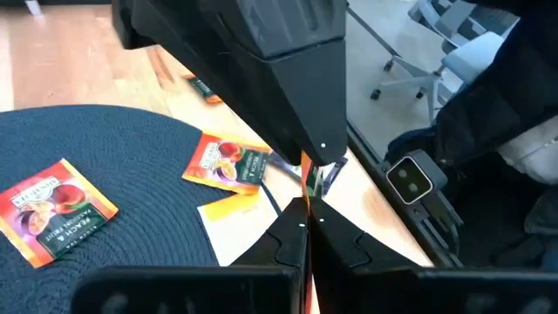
1. Report the depth value at the surface at (201, 232). In cm, please. Number only.
25.2
2. Say whether the surface at (335, 239) sits closer to the lens than the mat at (131, 187) does.
Yes.
3. What is the distance between the camera and the surface at (187, 177) in cm? Number only.
27.7
4. Camera-to-surface at (131, 116) range in cm? Number only.
30.3
